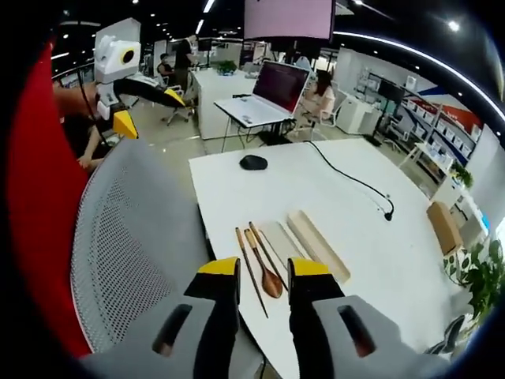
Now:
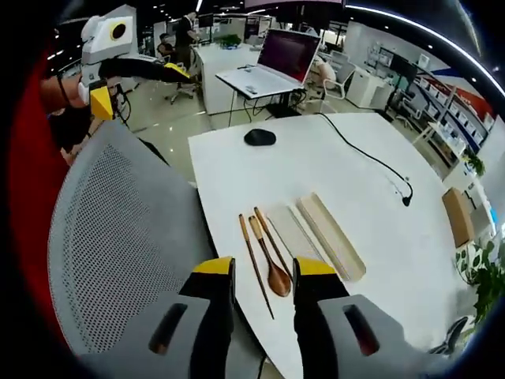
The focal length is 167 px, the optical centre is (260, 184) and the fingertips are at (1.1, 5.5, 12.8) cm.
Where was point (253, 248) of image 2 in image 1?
[248, 256]
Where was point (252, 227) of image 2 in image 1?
[247, 238]
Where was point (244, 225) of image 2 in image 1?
[240, 236]
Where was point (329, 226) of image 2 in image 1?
[315, 239]
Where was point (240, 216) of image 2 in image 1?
[236, 229]
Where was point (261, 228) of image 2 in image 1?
[255, 239]
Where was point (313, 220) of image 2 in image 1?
[301, 234]
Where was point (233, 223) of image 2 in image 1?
[230, 234]
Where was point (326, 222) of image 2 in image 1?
[312, 235]
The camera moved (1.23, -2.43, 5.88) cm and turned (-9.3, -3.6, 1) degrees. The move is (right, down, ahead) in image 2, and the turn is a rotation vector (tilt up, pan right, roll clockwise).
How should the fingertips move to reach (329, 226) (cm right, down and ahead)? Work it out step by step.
Match in image 1: (315, 239)
Lens distortion: small
Corrected for the turn = (315, 239) rotated by (9.3, 3.6, -1) degrees = (325, 210)
Disparity in y = 210 - 226 = -16 px
Pixels from centre = 210 - 184 = 26 px
Depth = (focal length · move down - pixels from centre · move ahead) / disparity = (167 · (-2.43) - 26 · 5.88) / (-16) = (-405.81 - 152.88) / (-16) = -558.69 / (-16) = 34.9 cm
Right of the camera ≈ 15.5 cm
Down from the camera ≈ 9.5 cm
Offset = (right, down, depth) - fingertips = (15.5, 9.5, 34.9) - (1.1, 5.5, 12.8) = (14.4, 4.0, 22.1) cm
Between the fingers? no
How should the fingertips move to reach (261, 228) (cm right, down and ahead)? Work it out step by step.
Match in image 1: (255, 239)
Lens distortion: too large to triangulate
Depth by eye ≈ 34.6 cm
Right of the camera ≈ 0.1 cm
Down from the camera ≈ 9.3 cm
Offset = (right, down, depth) - fingertips = (0.1, 9.3, 34.6) - (1.1, 5.5, 12.8) = (-1.0, 3.8, 21.8) cm
Between the fingers? no
